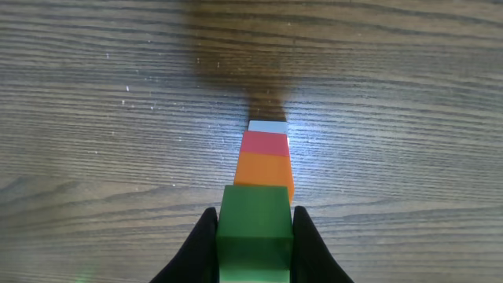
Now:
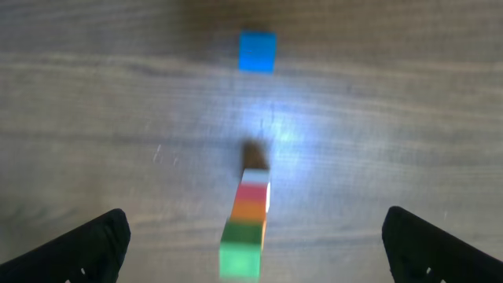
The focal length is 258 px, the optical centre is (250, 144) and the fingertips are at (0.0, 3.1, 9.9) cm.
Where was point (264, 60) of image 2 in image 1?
out of view
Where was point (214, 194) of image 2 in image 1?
[209, 156]
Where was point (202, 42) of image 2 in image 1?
out of view
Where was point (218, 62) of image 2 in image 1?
out of view
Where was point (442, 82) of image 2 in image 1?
out of view
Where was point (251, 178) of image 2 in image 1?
[261, 128]
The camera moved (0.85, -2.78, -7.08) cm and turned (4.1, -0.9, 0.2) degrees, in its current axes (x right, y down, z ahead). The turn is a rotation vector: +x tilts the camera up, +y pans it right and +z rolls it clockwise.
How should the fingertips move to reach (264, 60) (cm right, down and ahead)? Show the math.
In image 1: out of view, so can't triangulate
Estimated depth ≈ 19.1 cm
Right of the camera = (x - centre x) × depth / focal length = (264 - 250) × 19.1 / 258 = 1.0 cm
Down from the camera = (y - centre y) × depth / focal length = (60 - 144) × 19.1 / 258 = -6.2 cm
Offset = (right, down, depth) - fingertips = (1.0, -6.2, 19.1) - (0.0, 3.1, 9.9) = (1.0, -9.3, 9.2) cm
Is that point where the fingertips would close? no
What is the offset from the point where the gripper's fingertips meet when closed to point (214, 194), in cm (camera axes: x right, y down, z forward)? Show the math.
In image 1: (209, 156)
Lens distortion: small
Corrected for the turn = (209, 156) rotated by (-4.1, 0.9, -0.2) degrees = (213, 175)
Parallax in y = 175 - 194 = -19 px
Pixels from centre = 175 - 144 = 31 px
Depth = (focal length × move down - pixels from centre × move ahead) / parallax = (258 × (-2.78) - 31 × (-7.08)) / (-19) = (-717.24 - (-219.48)) / (-19) = -497.76 / (-19) = 26.2 cm
Right of the camera = (x - centre x) × depth / focal length = (214 - 250) × 26.2 / 258 = -3.7 cm
Down from the camera = (y - centre y) × depth / focal length = (194 - 144) × 26.2 / 258 = 5.1 cm
Offset = (right, down, depth) - fingertips = (-3.7, 5.1, 26.2) - (0.0, 3.1, 9.9) = (-3.7, 2.0, 16.3) cm
Is that point where the fingertips would close? no
